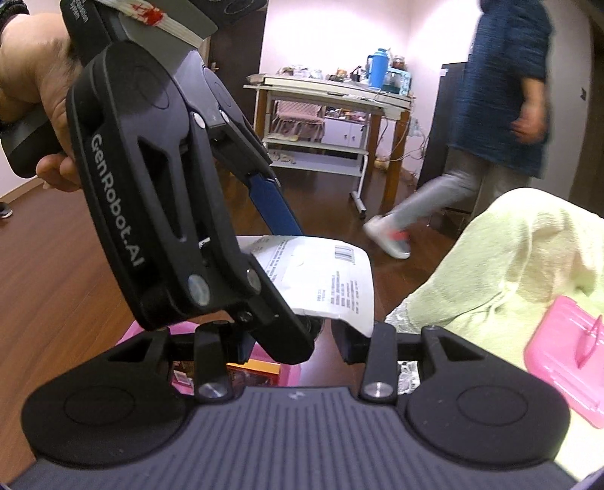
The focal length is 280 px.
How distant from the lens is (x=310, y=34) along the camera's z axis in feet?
8.212

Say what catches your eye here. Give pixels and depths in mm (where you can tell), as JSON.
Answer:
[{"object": "pink bin", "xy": [260, 371], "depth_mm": 321}, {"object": "person", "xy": [490, 124]}, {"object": "cluttered desk", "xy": [328, 97], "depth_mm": 1361}, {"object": "wooden floor", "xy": [56, 264], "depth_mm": 858}]

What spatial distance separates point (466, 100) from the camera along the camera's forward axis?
2.673 feet

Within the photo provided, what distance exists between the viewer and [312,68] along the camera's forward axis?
2681 millimetres

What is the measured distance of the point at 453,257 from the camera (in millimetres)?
325

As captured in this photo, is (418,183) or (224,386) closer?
(224,386)

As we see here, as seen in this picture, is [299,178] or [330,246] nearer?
[330,246]

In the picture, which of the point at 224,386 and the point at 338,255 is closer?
the point at 224,386

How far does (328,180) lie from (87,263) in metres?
1.707

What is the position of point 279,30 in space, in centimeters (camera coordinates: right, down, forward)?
(-17.8, -234.1, 249.3)

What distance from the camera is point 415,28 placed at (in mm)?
2228

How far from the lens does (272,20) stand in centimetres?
243.8

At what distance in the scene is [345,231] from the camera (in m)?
1.393

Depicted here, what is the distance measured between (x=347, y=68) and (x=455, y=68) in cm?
178.1

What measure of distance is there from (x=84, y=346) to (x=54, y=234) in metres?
0.833

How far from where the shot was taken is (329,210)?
1.602 m

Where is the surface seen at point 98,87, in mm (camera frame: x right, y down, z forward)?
(-45, -35, 45)

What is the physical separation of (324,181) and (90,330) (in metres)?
1.772
